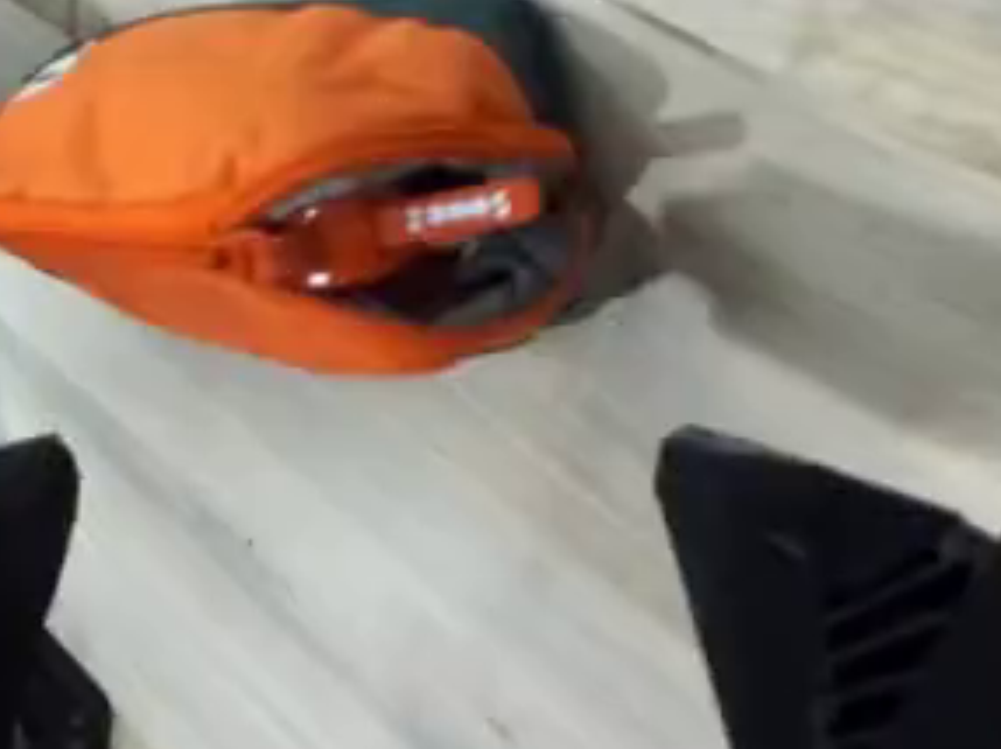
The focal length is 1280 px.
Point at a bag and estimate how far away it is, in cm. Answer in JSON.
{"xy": [285, 169], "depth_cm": 24.0}
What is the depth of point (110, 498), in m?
0.509
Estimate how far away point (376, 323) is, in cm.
25.2
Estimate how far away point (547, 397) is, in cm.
32.3
